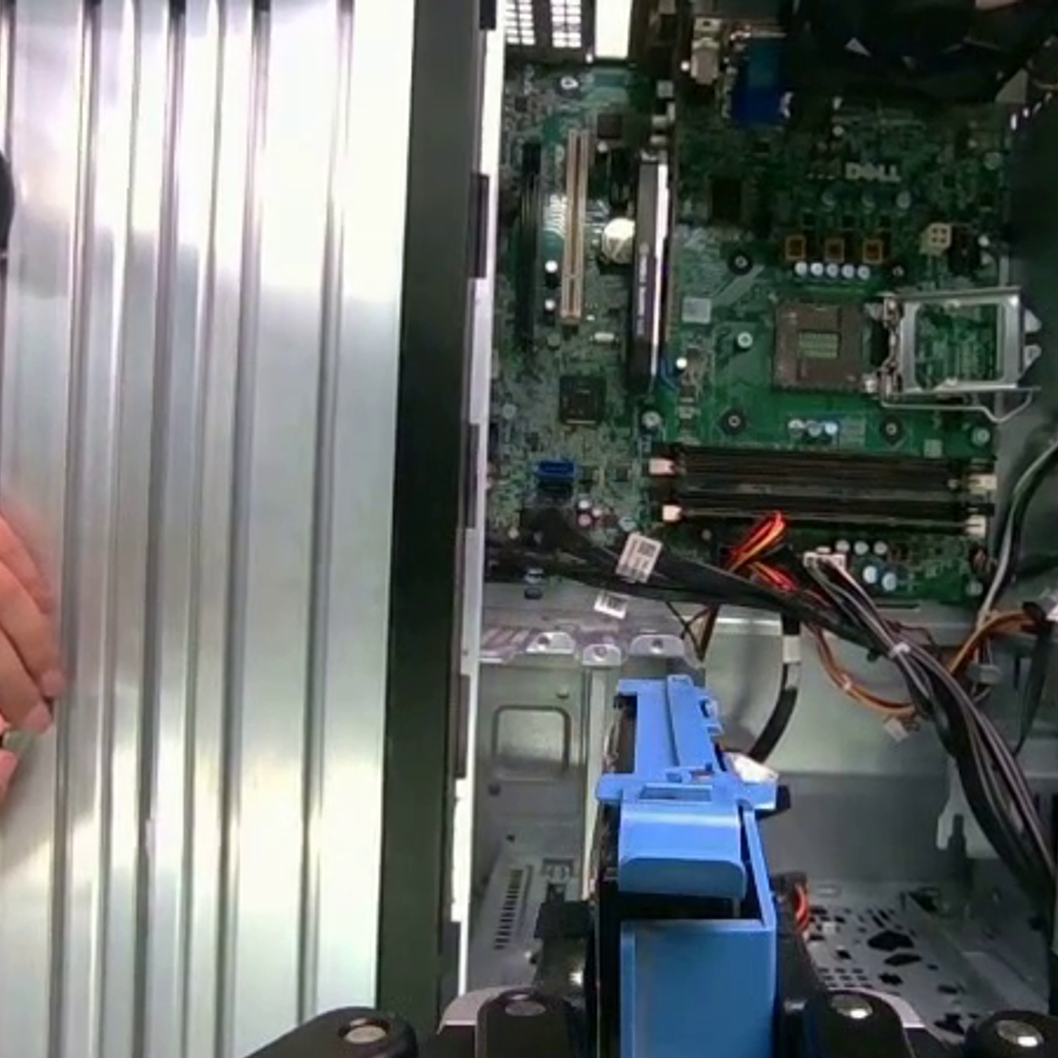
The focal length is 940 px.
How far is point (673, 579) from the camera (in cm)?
36.5
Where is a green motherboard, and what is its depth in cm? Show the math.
Pixel: (798, 222)
Edge pixels: (720, 547), (768, 105)
Span in pixels = sqrt((768 - 720)**2 + (547 - 105)**2) = 445 px
Physical span ~ 20.6 cm
Distance from the camera = focal length * physical span / span in pixels = 940 * 20.6 / 445 = 43.5 cm
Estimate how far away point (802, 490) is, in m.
0.43
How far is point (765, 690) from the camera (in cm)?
45.6
